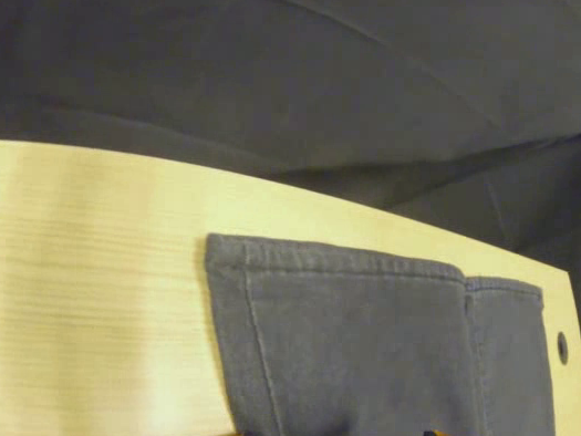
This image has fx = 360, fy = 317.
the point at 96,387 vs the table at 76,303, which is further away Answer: the table at 76,303
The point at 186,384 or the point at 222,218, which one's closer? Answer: the point at 186,384
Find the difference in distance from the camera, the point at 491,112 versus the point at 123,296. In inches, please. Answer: 26.2 inches
